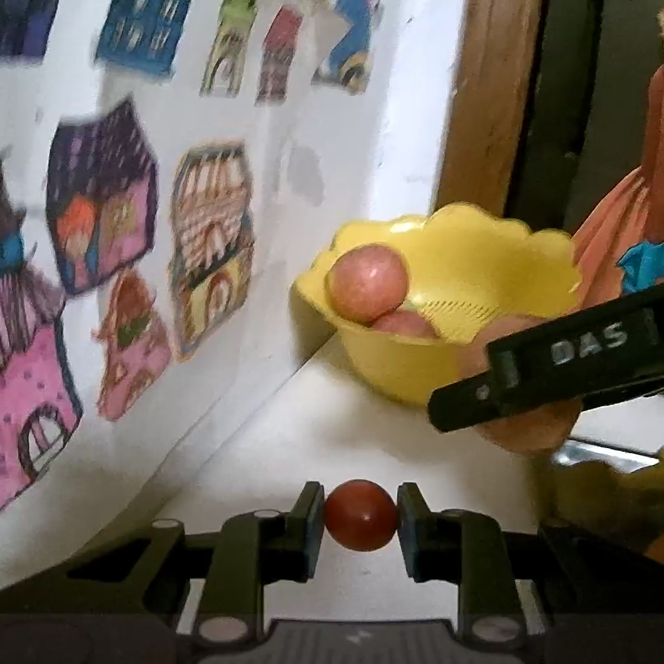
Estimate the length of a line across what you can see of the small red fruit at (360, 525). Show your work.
Physical size ≈ 2.3 cm
Opposite edges: (360, 479), (360, 552)
Size in pixels = 552 - 479 = 73 px
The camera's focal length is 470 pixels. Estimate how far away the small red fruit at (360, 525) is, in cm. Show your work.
Distance = focal length · physical size / size in pixels = 470 · 2.3 / 73 = 14.8 cm
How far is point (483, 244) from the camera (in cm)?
41.6
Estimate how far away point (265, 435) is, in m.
0.31
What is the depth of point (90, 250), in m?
0.14
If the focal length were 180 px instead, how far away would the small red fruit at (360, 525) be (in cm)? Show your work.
Distance = focal length · physical size / size in pixels = 180 · 2.3 / 73 = 5.7 cm
